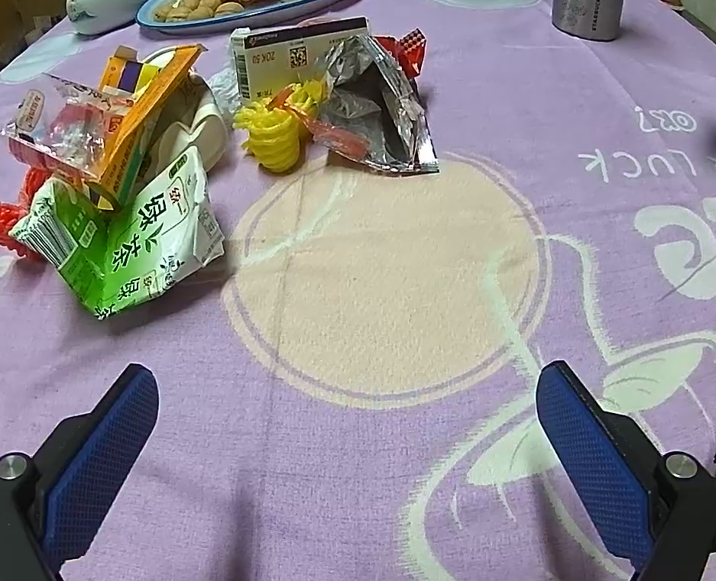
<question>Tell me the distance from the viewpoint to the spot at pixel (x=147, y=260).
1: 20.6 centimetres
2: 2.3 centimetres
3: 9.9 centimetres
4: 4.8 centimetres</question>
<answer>1</answer>
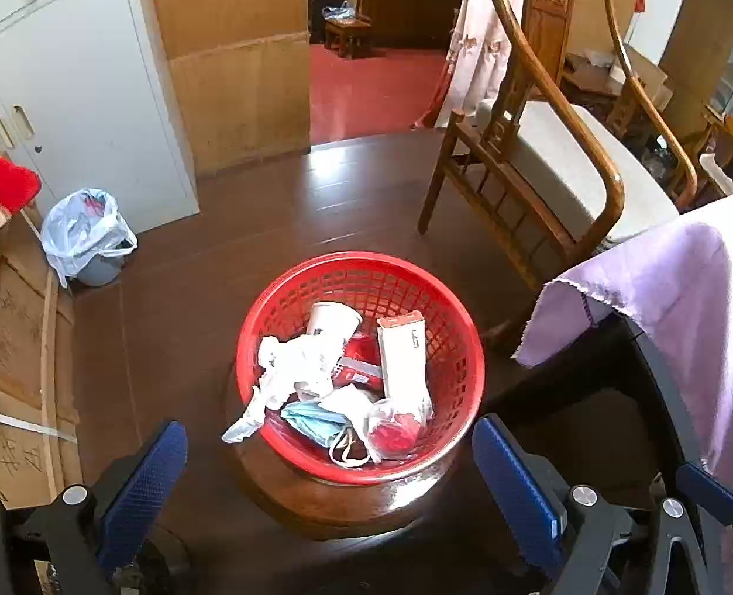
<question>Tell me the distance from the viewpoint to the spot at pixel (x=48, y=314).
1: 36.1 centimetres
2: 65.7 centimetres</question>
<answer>2</answer>
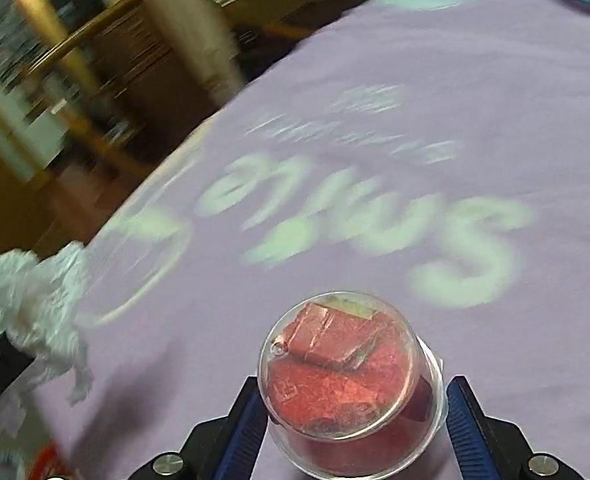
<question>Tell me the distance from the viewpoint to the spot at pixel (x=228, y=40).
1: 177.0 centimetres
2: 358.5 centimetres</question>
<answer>1</answer>
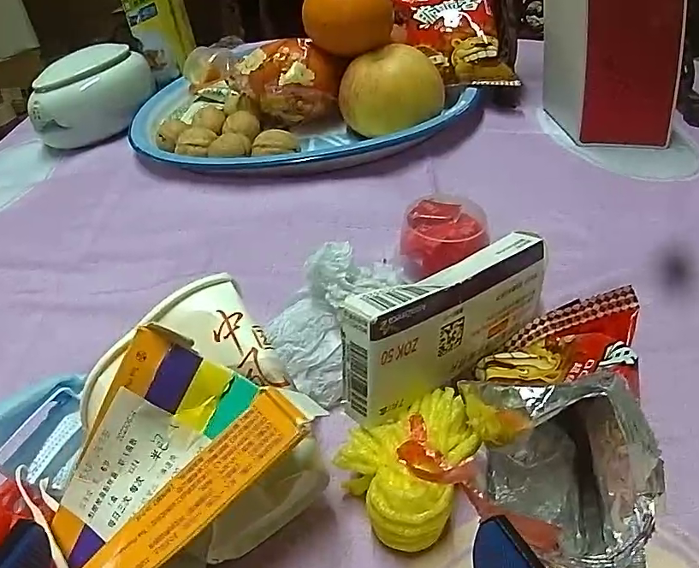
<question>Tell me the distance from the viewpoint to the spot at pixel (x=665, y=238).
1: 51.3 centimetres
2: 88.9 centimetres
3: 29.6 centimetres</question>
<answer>3</answer>
